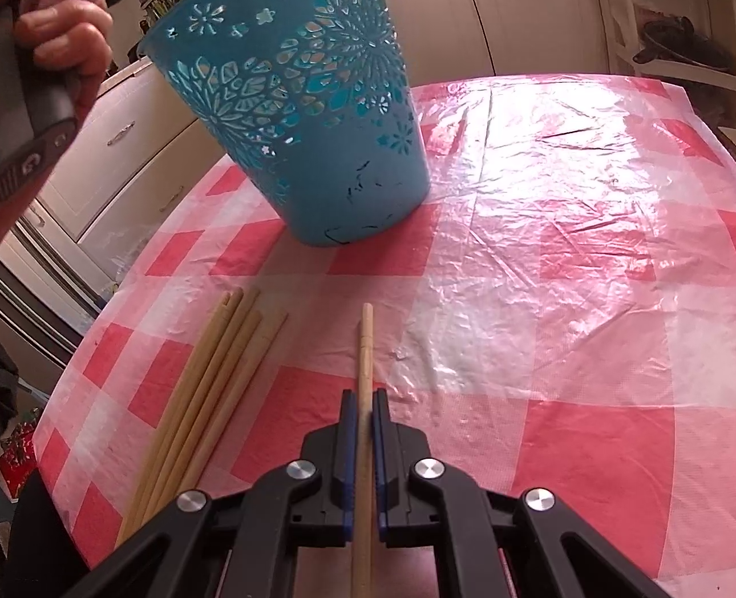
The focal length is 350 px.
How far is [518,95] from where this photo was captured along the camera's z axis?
0.257 meters

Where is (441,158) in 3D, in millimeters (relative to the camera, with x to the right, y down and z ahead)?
(51, -98, 227)

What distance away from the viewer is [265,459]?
130 mm

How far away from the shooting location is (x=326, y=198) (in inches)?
6.96

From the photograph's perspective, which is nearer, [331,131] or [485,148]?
[331,131]

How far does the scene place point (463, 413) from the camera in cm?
11.4

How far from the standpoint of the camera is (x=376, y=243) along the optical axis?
0.633ft

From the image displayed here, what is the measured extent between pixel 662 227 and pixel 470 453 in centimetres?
14.2

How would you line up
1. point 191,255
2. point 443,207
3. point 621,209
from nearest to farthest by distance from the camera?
1. point 621,209
2. point 443,207
3. point 191,255

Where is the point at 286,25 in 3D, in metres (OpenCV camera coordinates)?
(-0.032, -0.109, 0.105)

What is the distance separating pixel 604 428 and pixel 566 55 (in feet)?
3.599

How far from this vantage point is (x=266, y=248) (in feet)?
0.767

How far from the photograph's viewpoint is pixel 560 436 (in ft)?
0.311

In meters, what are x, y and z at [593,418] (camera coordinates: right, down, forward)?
(0.075, 0.038, 0.093)

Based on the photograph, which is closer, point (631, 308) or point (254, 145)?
point (631, 308)

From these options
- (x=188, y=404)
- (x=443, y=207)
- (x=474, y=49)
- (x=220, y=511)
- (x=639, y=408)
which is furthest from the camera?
(x=474, y=49)

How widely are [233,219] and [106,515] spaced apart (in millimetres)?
249

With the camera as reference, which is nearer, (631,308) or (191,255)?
(631,308)

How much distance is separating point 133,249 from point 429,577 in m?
1.155

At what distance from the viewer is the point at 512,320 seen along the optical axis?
130 millimetres

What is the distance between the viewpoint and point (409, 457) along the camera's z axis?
8.2 cm

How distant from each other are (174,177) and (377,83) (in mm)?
1293
